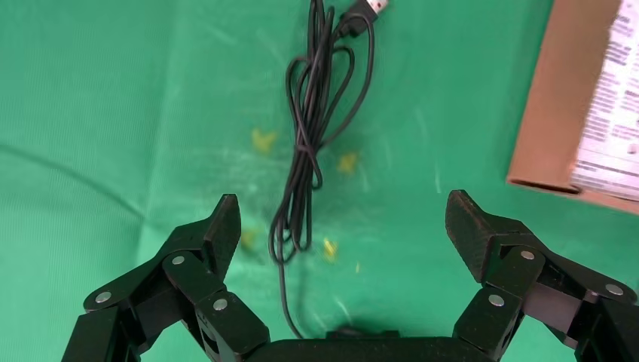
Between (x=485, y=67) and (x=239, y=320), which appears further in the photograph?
(x=485, y=67)

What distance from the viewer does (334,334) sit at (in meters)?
0.215

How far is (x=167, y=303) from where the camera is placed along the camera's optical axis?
98 millimetres

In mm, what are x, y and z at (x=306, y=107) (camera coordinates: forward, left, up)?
(182, 8, 43)

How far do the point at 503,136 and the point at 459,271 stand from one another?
0.099 metres

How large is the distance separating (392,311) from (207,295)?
172 mm

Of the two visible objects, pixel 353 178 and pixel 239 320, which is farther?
pixel 353 178

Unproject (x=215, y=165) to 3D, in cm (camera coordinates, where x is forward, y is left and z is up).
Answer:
(18.5, 6.0, 1.1)

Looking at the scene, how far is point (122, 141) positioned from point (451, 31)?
202 millimetres

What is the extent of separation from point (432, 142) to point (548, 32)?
4.34 inches

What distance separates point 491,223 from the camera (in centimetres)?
11.9

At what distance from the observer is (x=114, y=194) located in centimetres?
17.5

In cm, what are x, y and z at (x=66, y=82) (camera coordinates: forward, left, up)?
(16.1, 12.6, 5.1)

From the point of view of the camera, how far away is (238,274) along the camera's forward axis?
201 mm

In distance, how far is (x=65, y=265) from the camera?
0.175 m

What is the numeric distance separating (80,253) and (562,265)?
0.218 m

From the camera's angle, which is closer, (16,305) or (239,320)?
(239,320)

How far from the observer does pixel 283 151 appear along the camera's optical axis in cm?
19.3

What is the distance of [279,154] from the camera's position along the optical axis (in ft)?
0.632

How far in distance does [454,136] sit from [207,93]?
154mm

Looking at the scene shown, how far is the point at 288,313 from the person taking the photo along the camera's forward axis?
0.208 metres
